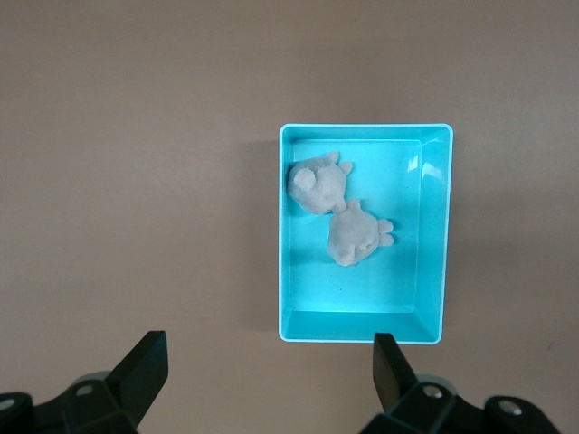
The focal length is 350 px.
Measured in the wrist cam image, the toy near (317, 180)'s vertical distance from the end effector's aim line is 91 mm up.
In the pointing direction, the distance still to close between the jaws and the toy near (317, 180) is 370 mm.
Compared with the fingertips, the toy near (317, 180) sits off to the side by 47 mm right.
